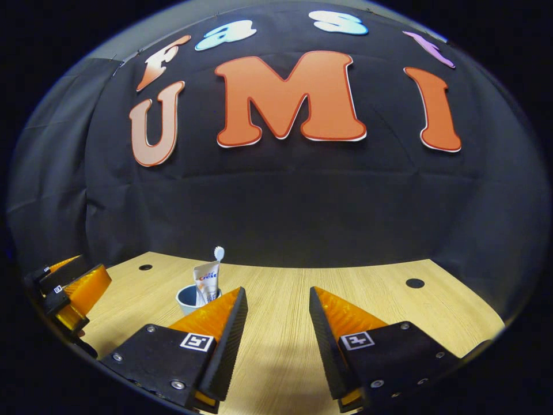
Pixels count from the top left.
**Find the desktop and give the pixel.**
column 394, row 305

